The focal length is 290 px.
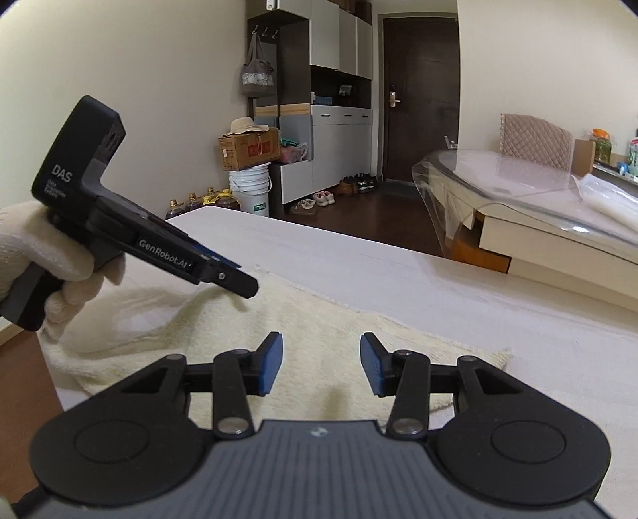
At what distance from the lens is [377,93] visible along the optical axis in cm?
282.5

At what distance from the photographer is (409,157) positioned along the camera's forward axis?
304.2 cm

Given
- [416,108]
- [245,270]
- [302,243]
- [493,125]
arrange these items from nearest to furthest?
[245,270], [302,243], [493,125], [416,108]

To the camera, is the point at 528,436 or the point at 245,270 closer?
the point at 528,436

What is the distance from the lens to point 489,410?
55 millimetres

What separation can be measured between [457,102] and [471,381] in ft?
10.70

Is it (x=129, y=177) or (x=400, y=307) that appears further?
(x=129, y=177)

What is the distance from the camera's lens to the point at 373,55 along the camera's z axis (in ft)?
8.51

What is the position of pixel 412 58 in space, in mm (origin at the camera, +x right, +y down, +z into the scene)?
(1011, -2288, 2526)

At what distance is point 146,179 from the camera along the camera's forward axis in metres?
1.53

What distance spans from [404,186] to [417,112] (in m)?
0.86

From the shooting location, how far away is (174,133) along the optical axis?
157.9 centimetres

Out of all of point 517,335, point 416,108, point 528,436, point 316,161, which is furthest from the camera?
point 416,108

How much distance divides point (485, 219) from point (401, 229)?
73.36 inches

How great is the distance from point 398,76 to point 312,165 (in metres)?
1.62

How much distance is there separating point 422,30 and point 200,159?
8.842 feet

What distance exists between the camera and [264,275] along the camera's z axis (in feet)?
1.02

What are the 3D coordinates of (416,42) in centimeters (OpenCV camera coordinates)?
(105.1, -244.5, 240.8)

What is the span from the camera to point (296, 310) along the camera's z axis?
252 mm

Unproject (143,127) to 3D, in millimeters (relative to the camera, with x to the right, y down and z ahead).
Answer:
(-1052, -838, 1392)

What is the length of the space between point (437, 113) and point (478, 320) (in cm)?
312.9

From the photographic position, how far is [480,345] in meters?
0.21

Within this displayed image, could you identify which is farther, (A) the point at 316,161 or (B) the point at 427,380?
(A) the point at 316,161
